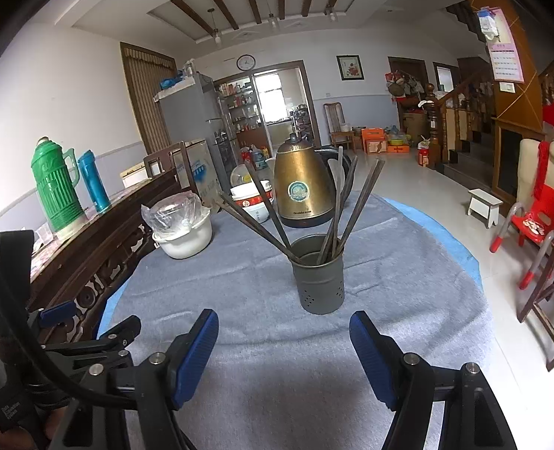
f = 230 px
Input: Give the 3D distance separating the spot at pixel (373, 406) and the spot at pixel (390, 89). (Unit: metres) Leave out the unit.
Output: 5.194
Input: Point to the holder, then give the depth in metres. Don't guess: give absent if it isn't shown.
Output: (318, 275), 0.294m
